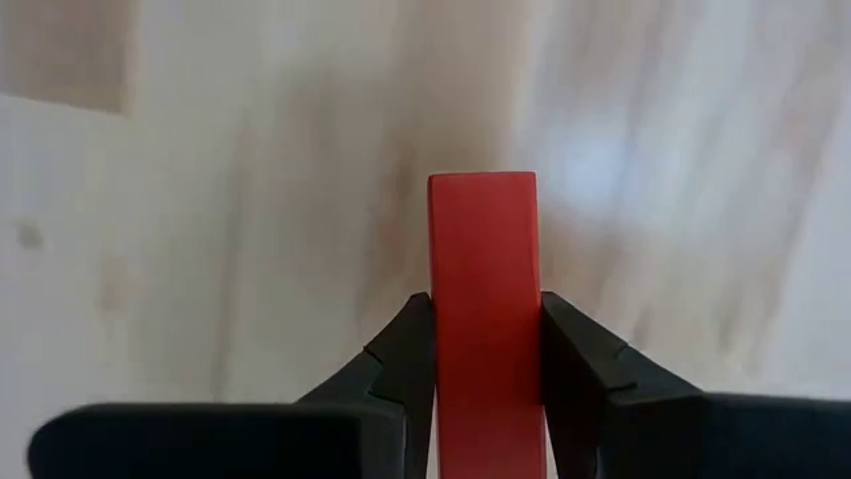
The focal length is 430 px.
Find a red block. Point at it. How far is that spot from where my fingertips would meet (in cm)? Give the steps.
Where the fingertips would meet: at (472, 315), depth ≈ 10.9 cm
Red block: at (483, 204), depth ≈ 9.2 cm
Forward = object depth − fingertip depth = 9.2 − 10.9 = -1.7 cm
Right of the fingertips ≈ 0.1 cm
Down from the fingertips ≈ -2.7 cm
Total distance = √(forward² + right² + down²) = √((-1.7)² + 0.1² + (-2.7)²) = 3.2 cm
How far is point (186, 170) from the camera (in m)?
0.143
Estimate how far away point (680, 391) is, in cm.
6.0
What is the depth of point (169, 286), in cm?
14.9
